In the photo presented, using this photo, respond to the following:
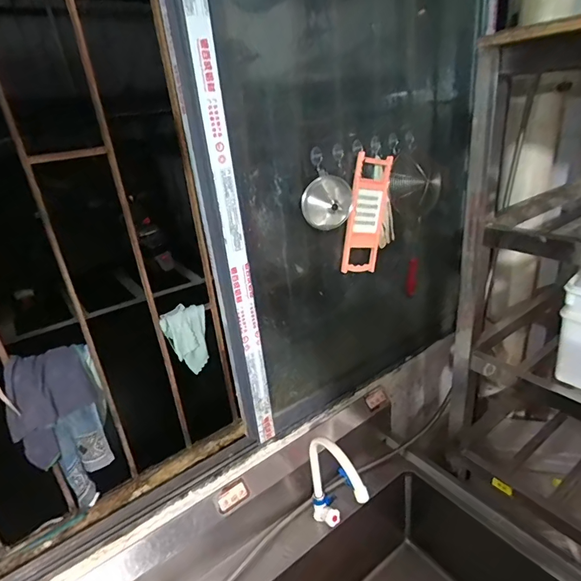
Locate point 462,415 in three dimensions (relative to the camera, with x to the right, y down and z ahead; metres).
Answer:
(0.491, 0.357, 1.152)

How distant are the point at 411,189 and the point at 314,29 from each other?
1.625 ft

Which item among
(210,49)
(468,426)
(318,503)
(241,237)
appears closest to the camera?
(210,49)

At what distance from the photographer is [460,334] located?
1.056 m

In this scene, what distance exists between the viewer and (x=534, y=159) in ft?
3.377

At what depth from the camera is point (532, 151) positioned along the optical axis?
998 millimetres

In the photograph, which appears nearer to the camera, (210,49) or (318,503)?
(210,49)

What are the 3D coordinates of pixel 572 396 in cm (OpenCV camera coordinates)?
(52.4, 19.7, 74.8)

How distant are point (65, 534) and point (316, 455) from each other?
536mm

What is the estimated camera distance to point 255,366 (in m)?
0.879

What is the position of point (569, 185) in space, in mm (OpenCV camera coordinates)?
(737, -278, 1065)

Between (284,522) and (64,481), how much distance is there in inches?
19.40

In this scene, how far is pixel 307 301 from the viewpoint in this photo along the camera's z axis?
3.127 ft

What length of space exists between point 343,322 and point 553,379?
0.464m

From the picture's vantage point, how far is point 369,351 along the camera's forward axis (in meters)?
1.123

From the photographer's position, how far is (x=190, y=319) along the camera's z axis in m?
0.871

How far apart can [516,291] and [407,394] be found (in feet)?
1.399

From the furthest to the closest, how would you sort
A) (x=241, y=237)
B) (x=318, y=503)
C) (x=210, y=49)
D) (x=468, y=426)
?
(x=468, y=426) > (x=318, y=503) > (x=241, y=237) > (x=210, y=49)

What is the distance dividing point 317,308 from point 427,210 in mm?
384

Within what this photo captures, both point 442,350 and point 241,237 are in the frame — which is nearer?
point 241,237

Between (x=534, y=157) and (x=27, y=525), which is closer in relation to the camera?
(x=534, y=157)

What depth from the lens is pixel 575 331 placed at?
0.722 m

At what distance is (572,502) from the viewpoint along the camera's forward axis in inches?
41.64
